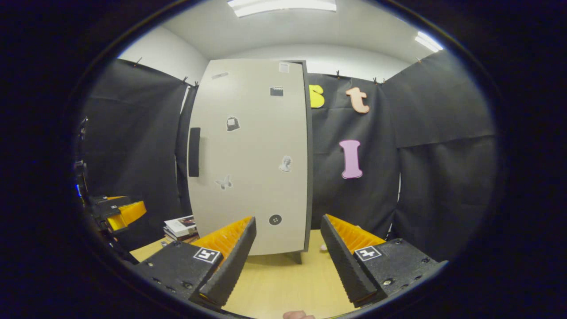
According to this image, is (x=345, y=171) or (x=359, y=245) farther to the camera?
(x=345, y=171)

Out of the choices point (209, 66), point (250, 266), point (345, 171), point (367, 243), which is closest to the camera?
point (367, 243)

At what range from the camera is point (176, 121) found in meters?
0.876

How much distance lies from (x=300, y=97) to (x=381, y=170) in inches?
34.89

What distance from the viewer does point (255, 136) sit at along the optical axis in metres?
0.379

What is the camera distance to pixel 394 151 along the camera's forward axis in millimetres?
878

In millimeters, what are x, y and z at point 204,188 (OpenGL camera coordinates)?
(-216, -79, -337)

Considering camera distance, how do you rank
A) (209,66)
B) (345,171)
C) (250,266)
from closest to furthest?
(209,66) < (250,266) < (345,171)

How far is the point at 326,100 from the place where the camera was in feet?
3.292

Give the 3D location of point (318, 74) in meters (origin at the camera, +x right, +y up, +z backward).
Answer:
(0.304, 0.902, -1.022)

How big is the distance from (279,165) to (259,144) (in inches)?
3.42

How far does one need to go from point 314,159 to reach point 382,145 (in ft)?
1.858

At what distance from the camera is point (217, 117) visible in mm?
347

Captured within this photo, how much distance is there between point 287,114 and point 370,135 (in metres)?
0.842

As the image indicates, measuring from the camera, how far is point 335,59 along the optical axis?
1037 mm

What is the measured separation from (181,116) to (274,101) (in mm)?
1015

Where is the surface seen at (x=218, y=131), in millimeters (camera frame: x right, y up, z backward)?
(-181, 97, -348)

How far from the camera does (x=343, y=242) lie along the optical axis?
0.087 m

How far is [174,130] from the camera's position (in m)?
0.872

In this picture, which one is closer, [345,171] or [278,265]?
[278,265]

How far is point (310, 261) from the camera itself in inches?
19.53

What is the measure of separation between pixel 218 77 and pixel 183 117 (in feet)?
2.848

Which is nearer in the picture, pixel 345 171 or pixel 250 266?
pixel 250 266
